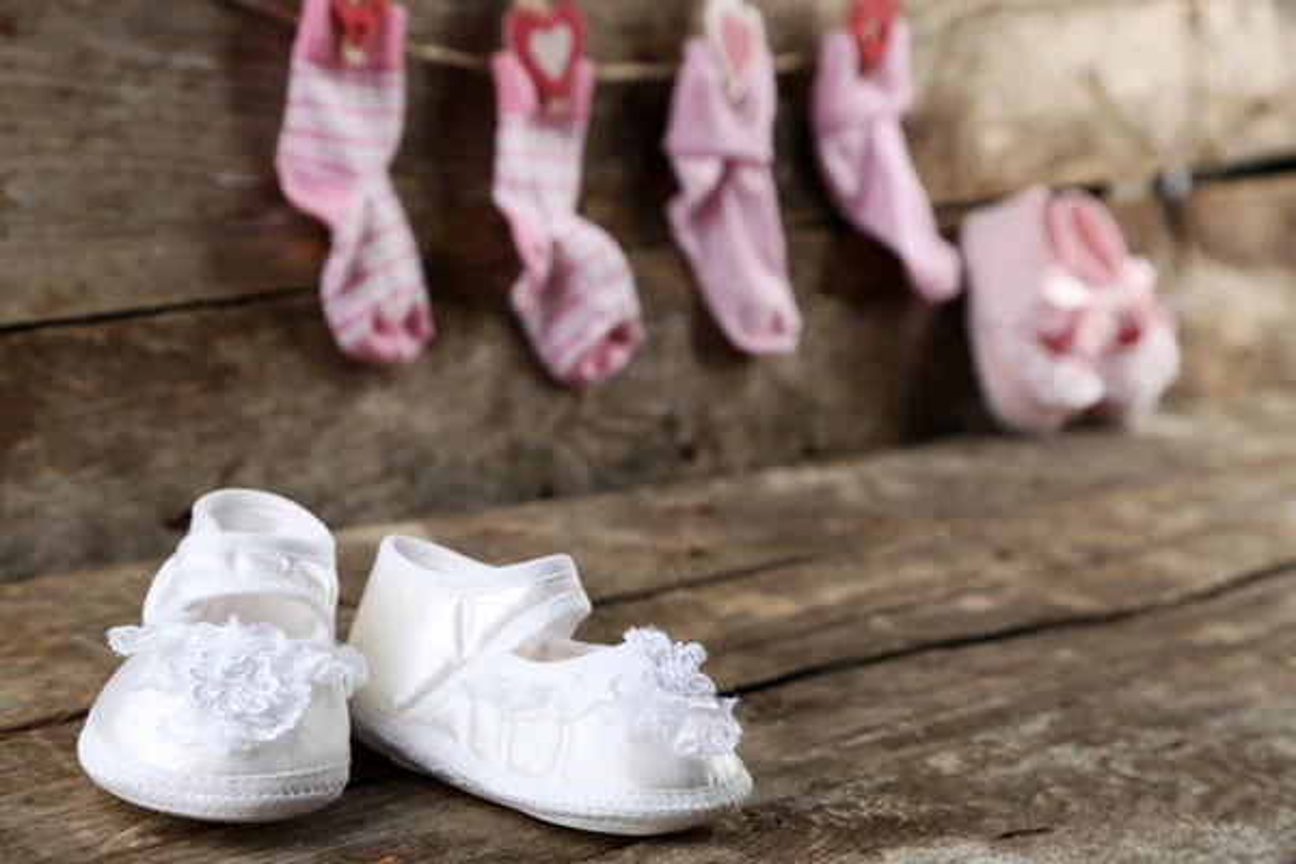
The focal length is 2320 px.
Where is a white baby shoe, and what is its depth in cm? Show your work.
Pixel: (541, 698)
Edge pixels: (359, 612), (744, 798)
Span in the image = sqrt((744 - 359)**2 + (798 - 612)**2) = 428 px
Actual span ~ 10.1 cm
Depth = focal length * actual span / span in the image = 2320 * 10.1 / 428 = 54.7 cm
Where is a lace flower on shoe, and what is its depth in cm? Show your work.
Pixel: (629, 696)
Edge pixels: (465, 681), (733, 707)
Span in the image = sqrt((733 - 465)**2 + (707 - 681)**2) = 269 px
Actual span ~ 6.3 cm
Depth = focal length * actual span / span in the image = 2320 * 6.3 / 269 = 54.3 cm
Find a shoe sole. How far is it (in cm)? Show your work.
Pixel: (536, 791)
Edge pixels: (355, 735), (731, 808)
Span in the image = sqrt((731 - 355)**2 + (808 - 735)**2) = 383 px
Actual span ~ 9.0 cm
Depth = focal length * actual span / span in the image = 2320 * 9.0 / 383 = 54.5 cm
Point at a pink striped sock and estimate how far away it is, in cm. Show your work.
Pixel: (556, 238)
Edge pixels: (508, 52), (595, 381)
Span in the image = sqrt((595 - 508)**2 + (381 - 52)**2) = 340 px
Actual span ~ 12.4 cm
Depth = focal length * actual span / span in the image = 2320 * 12.4 / 340 = 84.6 cm
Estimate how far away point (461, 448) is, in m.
0.857
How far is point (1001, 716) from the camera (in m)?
0.649
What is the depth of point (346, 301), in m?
0.795
